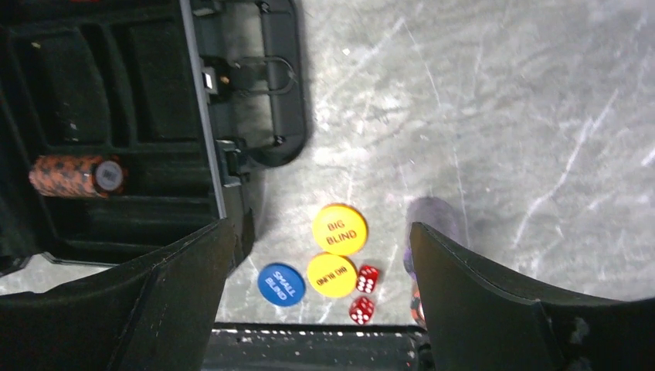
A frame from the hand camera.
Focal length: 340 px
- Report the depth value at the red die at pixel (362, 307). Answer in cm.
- 31 centimeters
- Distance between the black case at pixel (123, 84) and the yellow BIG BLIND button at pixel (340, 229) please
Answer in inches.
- 9 inches
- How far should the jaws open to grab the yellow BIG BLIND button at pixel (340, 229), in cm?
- 5 centimeters
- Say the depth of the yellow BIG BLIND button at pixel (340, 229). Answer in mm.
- 298 millimeters
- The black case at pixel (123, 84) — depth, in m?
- 0.28 meters
